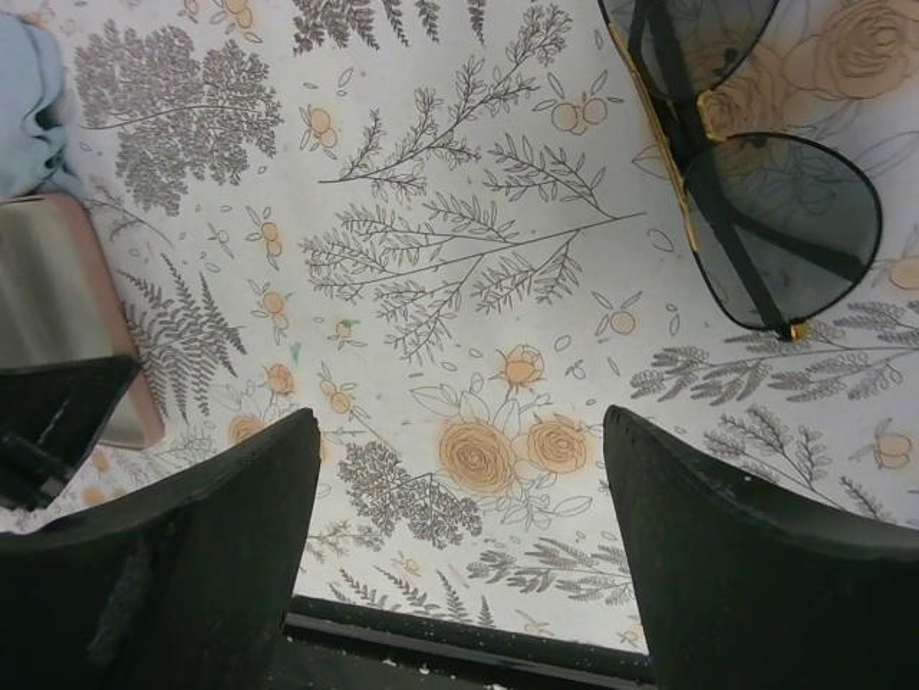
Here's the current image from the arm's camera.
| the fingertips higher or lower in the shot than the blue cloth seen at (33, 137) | lower |
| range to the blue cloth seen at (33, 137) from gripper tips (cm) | 30.7 |
